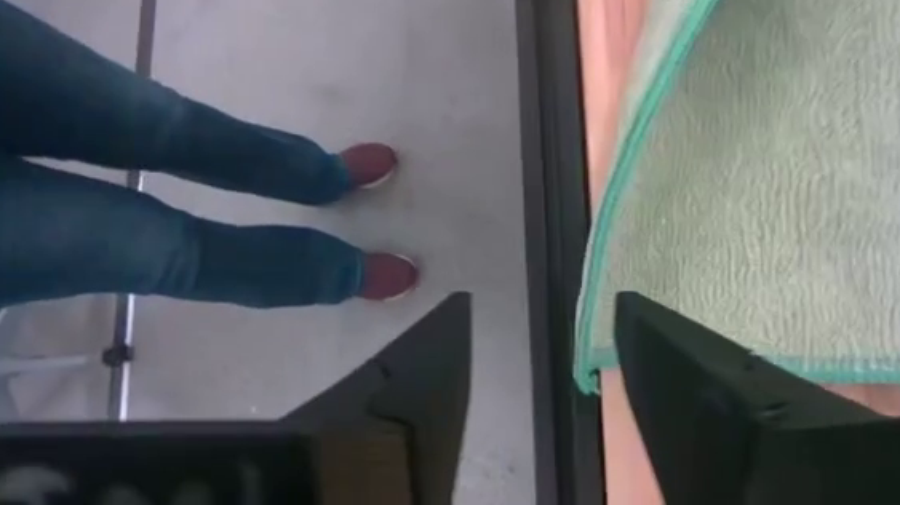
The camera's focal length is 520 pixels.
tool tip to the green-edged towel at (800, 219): 8 cm
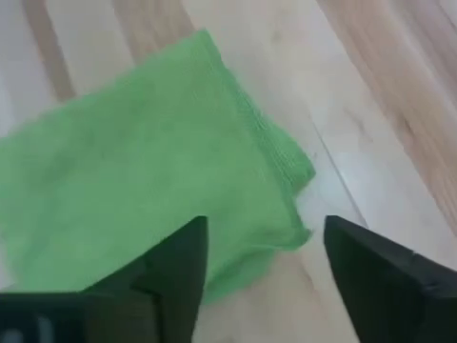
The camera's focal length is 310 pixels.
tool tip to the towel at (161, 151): 11 cm
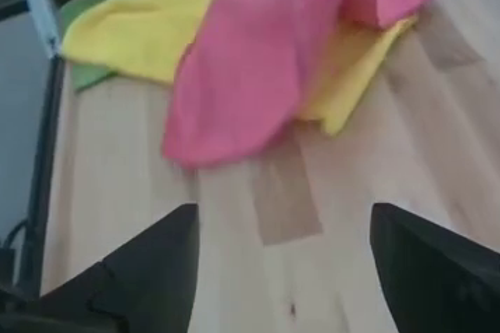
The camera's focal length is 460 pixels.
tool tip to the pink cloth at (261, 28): 32 cm
